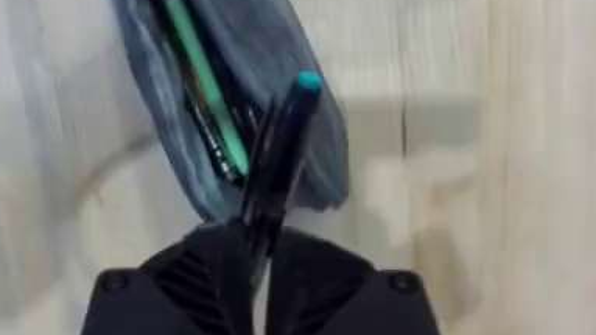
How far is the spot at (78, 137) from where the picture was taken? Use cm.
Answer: 37.7cm or so.
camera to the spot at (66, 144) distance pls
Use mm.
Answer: Looks like 377mm.
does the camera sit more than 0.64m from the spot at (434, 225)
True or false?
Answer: false
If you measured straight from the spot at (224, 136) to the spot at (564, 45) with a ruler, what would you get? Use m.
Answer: Around 0.224m.
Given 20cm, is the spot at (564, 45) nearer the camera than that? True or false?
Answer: false
